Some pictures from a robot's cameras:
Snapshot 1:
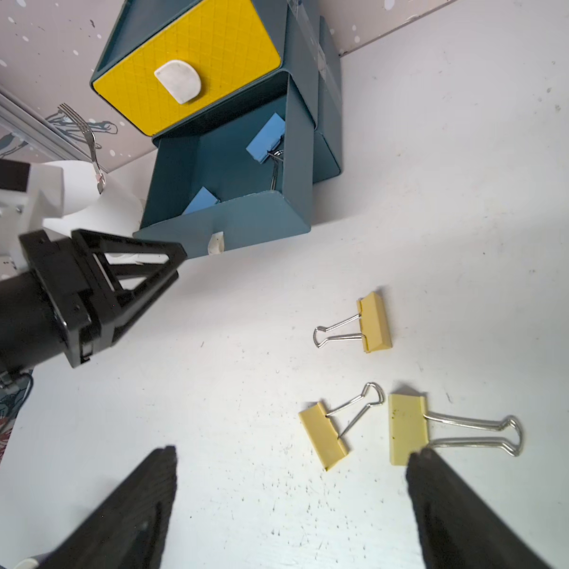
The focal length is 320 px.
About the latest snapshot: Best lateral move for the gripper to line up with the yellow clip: right.
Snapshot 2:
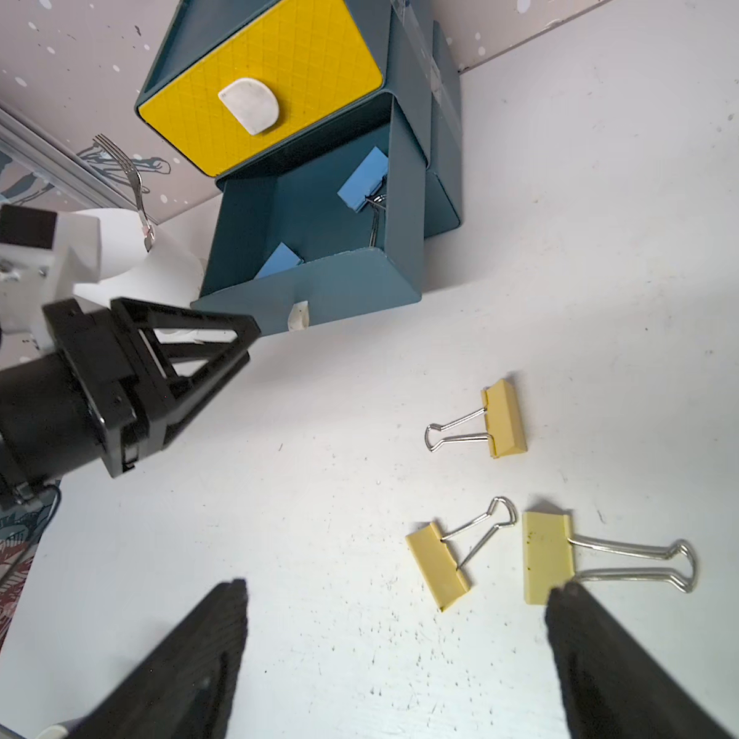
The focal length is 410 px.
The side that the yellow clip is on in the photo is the right.
